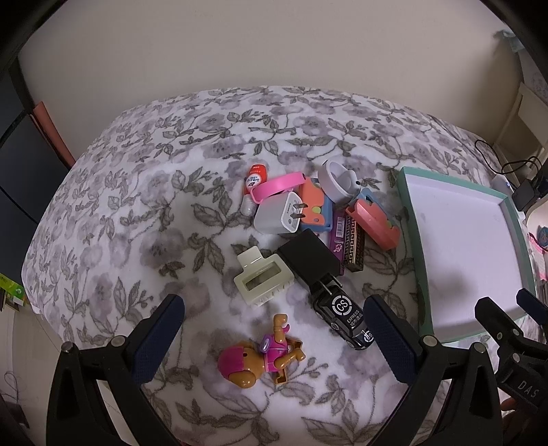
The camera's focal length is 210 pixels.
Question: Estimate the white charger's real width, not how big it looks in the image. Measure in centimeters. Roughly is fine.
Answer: 5 centimetres.

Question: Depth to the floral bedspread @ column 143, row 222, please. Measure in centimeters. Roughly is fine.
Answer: 27 centimetres.

